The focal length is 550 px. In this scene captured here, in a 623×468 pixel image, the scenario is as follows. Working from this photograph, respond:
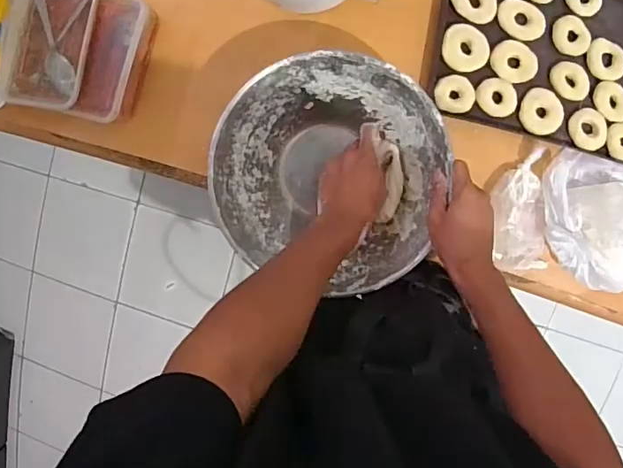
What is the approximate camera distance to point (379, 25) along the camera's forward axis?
0.640m

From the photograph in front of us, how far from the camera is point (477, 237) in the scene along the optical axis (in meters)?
0.540

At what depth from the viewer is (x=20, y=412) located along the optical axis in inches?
61.11

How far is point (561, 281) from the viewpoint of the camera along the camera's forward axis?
67.0 centimetres

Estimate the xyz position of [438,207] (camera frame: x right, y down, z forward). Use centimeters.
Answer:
(13.6, -2.9, 57.0)

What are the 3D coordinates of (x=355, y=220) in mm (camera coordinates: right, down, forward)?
(45, -14, 565)

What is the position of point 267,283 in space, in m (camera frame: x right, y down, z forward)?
(-0.037, 0.041, 0.453)

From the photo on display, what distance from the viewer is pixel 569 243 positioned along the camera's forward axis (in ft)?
2.063

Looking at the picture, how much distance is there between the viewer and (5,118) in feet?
2.183

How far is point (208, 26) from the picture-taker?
0.670m

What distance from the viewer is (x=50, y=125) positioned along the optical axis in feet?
2.221

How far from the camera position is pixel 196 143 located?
0.693 m
